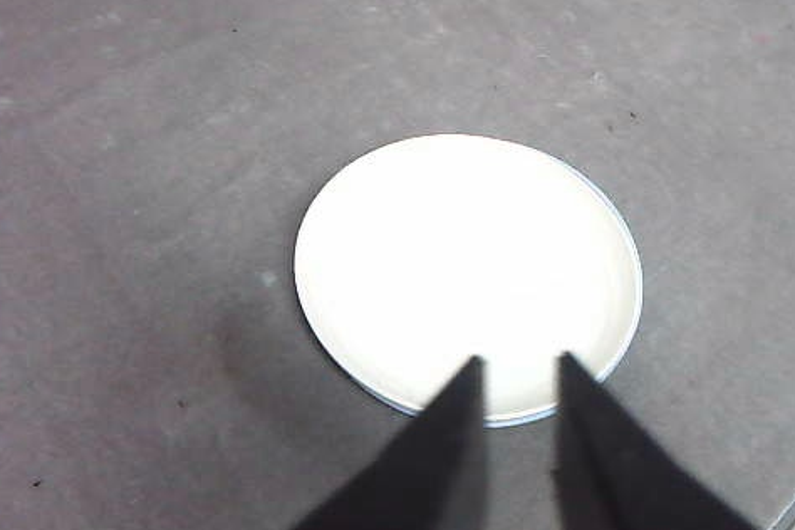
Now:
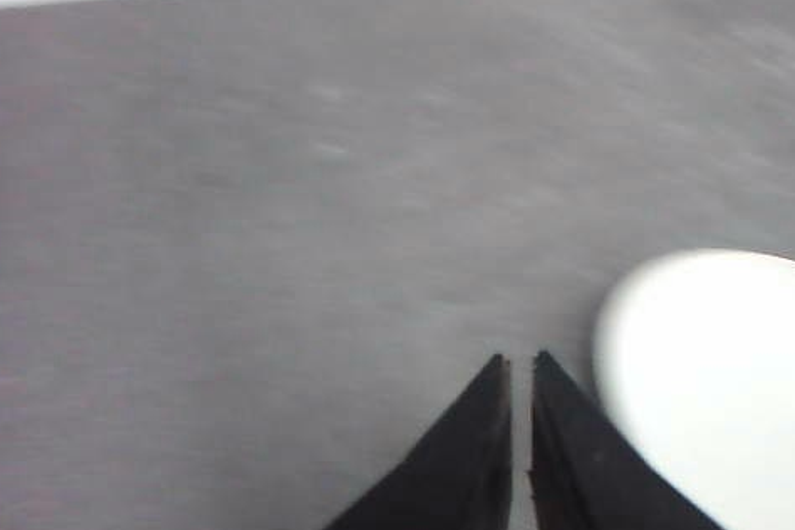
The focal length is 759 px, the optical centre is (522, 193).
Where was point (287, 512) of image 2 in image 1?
[40, 460]
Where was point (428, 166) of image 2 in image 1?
[117, 99]
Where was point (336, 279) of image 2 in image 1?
[41, 238]
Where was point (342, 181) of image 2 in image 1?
[27, 134]
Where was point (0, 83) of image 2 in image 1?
out of view
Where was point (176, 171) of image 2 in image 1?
out of view
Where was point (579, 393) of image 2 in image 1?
on the gripper
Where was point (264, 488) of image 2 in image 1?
[14, 446]
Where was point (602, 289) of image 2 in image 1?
[306, 190]
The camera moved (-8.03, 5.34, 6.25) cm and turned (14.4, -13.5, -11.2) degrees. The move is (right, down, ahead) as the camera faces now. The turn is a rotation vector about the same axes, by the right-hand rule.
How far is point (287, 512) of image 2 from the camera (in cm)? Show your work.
Same point in image 1: (40, 460)
Lens distortion: small
Without the rotation = (40, 460) rotated by (-14.4, 13.5, 11.2) degrees = (168, 563)
Parallax in x = 168 - 287 = -119 px
Pixels from centre = 168 - 522 = -354 px
Depth = (focal length * move right - pixels from centre * move ahead) / parallax = (759 * (-8.03) - (-354) * 6.25) / (-119) = (-6094.77 - (-2212.5)) / (-119) = -3882.27 / (-119) = 32.6 cm
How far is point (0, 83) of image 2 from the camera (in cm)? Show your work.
Same point in image 1: out of view, so can't triangulate
Estimated depth ≈ 57.0 cm
